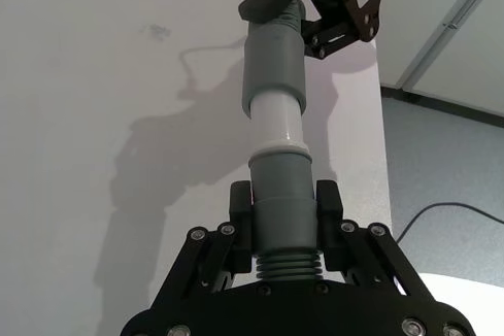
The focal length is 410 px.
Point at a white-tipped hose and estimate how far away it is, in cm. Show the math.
Location: (276, 122)
Opposite edges: (252, 124), (301, 122)
Span in pixels = √((301 − 252)² + (124 − 122)²) = 49 px
Real span ≈ 2.2 cm
Depth = focal length × real span / span in pixels = 410 × 2.2 / 49 = 18.4 cm
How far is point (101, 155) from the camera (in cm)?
27.2
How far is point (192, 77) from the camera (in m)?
0.352
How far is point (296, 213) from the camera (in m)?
0.159
